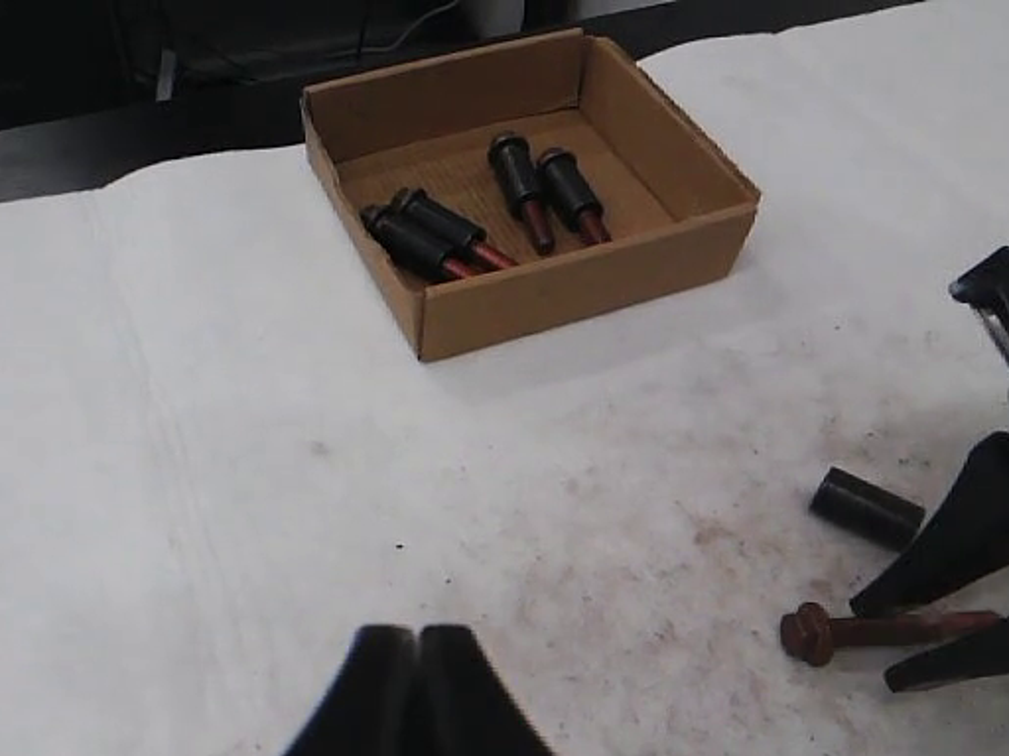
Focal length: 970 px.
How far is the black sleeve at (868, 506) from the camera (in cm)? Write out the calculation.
True size ≈ 1.8 cm
Edges: (856, 533), (878, 486)
Size in the image = sqrt((878 - 856)^2 + (533 - 486)^2) = 52 px
Depth = focal length * true size / size in the image = 970 * 1.8 / 52 = 33.6 cm
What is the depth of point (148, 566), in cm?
33.8
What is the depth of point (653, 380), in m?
0.40
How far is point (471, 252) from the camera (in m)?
0.43
